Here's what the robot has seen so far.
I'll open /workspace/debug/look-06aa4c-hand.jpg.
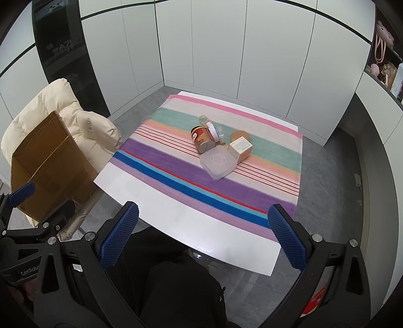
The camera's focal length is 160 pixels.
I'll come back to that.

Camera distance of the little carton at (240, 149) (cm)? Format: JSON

{"answer_cm": 39.9}

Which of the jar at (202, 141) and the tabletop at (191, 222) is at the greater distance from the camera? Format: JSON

{"answer": "jar"}

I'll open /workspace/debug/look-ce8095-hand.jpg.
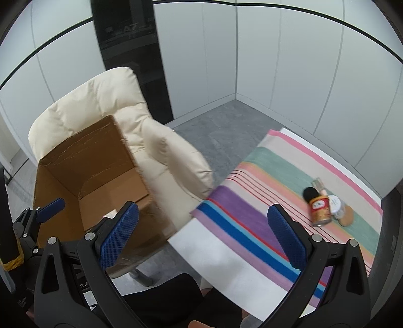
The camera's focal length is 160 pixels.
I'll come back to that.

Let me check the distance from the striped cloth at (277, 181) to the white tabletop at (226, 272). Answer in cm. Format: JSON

{"answer_cm": 26.5}

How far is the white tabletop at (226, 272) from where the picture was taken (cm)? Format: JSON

{"answer_cm": 25.4}

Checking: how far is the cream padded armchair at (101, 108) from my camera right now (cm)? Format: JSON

{"answer_cm": 47.7}

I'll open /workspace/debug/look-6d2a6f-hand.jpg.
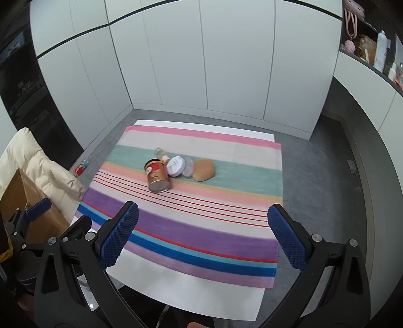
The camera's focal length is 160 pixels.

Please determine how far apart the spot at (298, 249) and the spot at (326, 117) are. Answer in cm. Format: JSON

{"answer_cm": 191.4}

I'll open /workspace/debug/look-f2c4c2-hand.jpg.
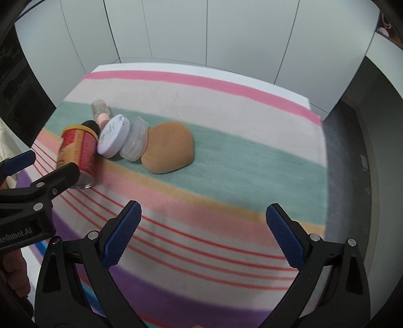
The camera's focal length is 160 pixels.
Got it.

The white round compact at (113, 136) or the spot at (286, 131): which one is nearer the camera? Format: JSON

{"answer": "white round compact at (113, 136)"}

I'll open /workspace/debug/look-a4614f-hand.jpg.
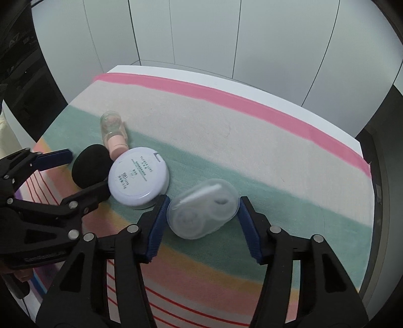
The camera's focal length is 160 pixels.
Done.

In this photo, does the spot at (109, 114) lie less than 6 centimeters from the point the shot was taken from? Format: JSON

{"answer": false}

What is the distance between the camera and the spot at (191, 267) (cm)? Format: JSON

{"answer_cm": 9.8}

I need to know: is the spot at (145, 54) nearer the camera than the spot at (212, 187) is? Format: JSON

{"answer": false}

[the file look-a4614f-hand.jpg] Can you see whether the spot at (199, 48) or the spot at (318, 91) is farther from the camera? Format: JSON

{"answer": "spot at (199, 48)"}

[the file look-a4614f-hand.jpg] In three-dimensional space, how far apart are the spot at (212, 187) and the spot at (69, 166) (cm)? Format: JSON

{"answer_cm": 17.8}

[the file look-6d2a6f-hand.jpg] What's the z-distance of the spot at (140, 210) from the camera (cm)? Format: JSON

{"answer_cm": 35.2}

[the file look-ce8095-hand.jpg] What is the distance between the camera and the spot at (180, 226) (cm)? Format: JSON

{"answer_cm": 37.7}

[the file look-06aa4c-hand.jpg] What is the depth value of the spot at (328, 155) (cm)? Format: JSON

{"answer_cm": 103.0}

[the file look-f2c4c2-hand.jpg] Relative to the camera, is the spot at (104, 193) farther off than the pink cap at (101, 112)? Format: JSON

{"answer": false}

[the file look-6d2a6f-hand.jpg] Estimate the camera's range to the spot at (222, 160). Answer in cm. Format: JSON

{"answer_cm": 43.9}

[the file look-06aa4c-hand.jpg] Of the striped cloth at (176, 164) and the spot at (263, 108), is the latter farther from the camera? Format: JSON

{"answer": true}

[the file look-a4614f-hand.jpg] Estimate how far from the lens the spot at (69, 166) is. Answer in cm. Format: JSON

{"answer_cm": 14.2}

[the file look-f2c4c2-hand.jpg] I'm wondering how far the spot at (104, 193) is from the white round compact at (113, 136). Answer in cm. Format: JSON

{"answer_cm": 6.8}

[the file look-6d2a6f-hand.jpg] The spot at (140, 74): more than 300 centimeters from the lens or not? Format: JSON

{"answer": false}

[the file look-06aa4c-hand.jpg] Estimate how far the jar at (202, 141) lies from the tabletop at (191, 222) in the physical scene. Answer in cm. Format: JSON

{"answer_cm": 20.9}

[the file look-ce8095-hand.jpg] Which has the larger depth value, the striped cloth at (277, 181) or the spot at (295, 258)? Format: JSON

{"answer": "striped cloth at (277, 181)"}

